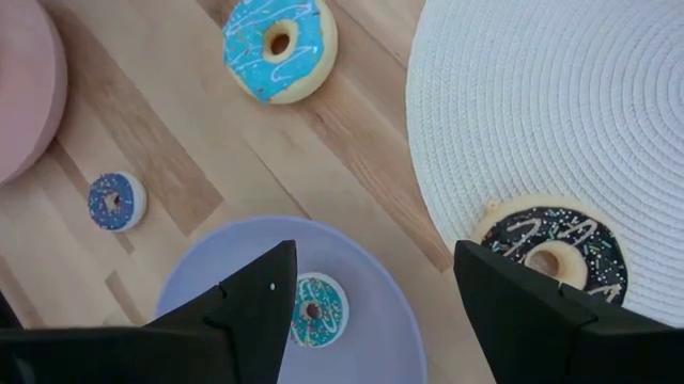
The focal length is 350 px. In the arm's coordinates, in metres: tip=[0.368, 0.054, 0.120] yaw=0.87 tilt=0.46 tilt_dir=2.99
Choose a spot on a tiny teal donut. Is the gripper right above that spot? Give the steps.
Tiny teal donut: pixel (313, 309)
Going straight down, the gripper lands at: (408, 230)
Error right in the picture ≈ -0.061 m
Error up in the picture ≈ -0.052 m
Picture right, in the arm's axes = (cos(yaw), sin(yaw)) = (cos(0.87), sin(0.87)) = (0.645, 0.764)
Picture up, in the arm's axes = (-sin(yaw), cos(yaw)) = (-0.764, 0.645)
Move = error right × picture right + error up × picture up = -0.061 × (0.645, 0.764) + (-0.052) × (-0.764, 0.645) = (0.000, -0.080) m
New position = tip + move = (0.368, 0.054) + (0.000, -0.080) = (0.368, -0.026) m
Length of the move = √(0.000² + (-0.080)²) = 0.080 m
Lined up (within 0.02 m)? 0.080 ≥ 0.02, so no
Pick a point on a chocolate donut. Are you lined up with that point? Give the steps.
Chocolate donut: pixel (550, 254)
Going straight down, the gripper lands at: (408, 230)
Error right in the picture ≈ 0.080 m
Error up in the picture ≈ -0.011 m
Picture right, in the arm's axes = (cos(yaw), sin(yaw)) = (cos(0.87), sin(0.87)) = (0.645, 0.764)
Picture up, in the arm's axes = (-sin(yaw), cos(yaw)) = (-0.764, 0.645)
Move = error right × picture right + error up × picture up = 0.080 × (0.645, 0.764) + (-0.011) × (-0.764, 0.645) = (0.060, 0.054) m
New position = tip + move = (0.368, 0.054) + (0.060, 0.054) = (0.428, 0.108) m
Length of the move = √(0.060² + 0.054²) = 0.081 m
Lined up (within 0.02 m)? 0.081 ≥ 0.02, so no
